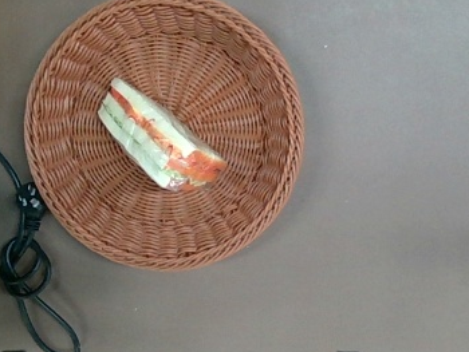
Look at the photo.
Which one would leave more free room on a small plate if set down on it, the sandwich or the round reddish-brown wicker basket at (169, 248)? the sandwich
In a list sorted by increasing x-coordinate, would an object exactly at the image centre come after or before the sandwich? after
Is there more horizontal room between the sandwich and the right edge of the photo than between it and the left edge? yes
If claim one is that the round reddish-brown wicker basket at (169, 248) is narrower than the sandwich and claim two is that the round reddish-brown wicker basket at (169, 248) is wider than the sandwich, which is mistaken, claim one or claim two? claim one
